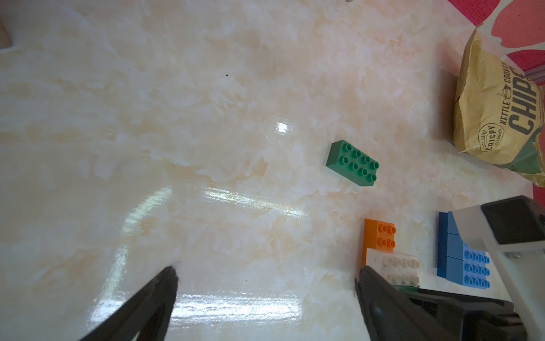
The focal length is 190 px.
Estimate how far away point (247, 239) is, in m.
0.193
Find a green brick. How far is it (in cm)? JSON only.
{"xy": [349, 161], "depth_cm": 23.2}
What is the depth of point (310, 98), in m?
0.243
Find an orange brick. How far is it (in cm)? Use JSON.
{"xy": [379, 232], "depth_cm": 24.1}
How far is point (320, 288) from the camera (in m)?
0.220
